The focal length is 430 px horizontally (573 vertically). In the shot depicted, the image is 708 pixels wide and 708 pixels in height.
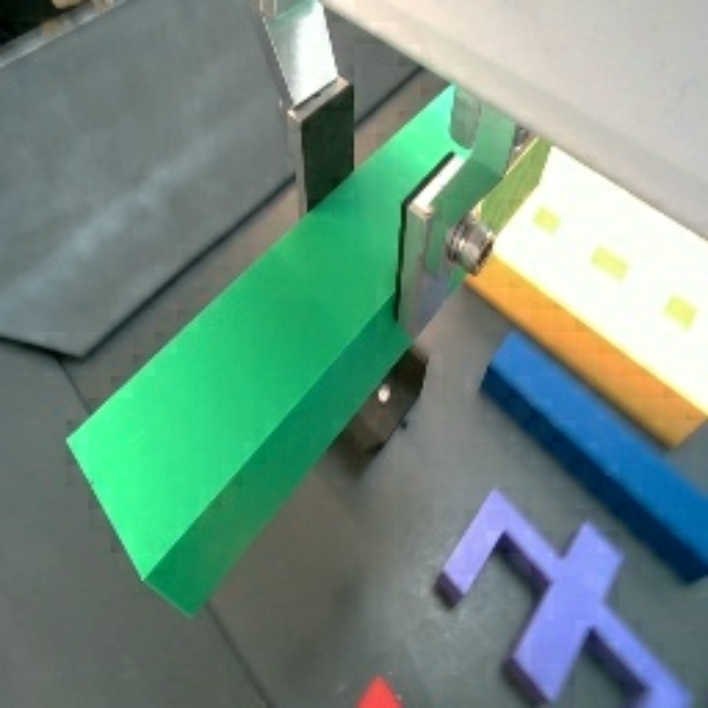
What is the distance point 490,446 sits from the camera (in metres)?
0.394

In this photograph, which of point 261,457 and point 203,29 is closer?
point 261,457

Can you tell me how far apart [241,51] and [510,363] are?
40.9cm

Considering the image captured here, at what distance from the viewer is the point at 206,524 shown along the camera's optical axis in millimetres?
116

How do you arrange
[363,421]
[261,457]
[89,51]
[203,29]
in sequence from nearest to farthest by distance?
[261,457]
[363,421]
[89,51]
[203,29]

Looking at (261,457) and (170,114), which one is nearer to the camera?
(261,457)

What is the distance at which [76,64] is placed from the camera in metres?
0.430

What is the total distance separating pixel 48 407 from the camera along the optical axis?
38.1cm

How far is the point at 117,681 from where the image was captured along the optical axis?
0.262m

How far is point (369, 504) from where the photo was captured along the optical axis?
1.221 ft

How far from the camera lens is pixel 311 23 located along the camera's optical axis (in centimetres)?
13.5

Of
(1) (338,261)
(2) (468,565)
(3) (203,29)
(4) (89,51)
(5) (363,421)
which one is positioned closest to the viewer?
(1) (338,261)

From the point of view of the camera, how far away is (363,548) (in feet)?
1.170

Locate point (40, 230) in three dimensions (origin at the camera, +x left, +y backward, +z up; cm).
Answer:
(29.6, -41.3, 8.9)

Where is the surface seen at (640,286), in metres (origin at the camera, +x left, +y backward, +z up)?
(-0.277, -0.403, 0.048)

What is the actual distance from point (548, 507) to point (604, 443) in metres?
0.060

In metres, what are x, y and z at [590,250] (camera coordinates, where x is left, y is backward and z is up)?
(-0.242, -0.424, 0.077)

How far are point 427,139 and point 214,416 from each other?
0.395 feet

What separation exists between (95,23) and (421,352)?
0.415 metres

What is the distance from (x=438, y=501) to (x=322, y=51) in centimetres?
30.0

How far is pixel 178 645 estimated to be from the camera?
0.298 m

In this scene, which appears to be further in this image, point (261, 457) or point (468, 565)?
point (468, 565)

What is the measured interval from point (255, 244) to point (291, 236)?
36.6 centimetres
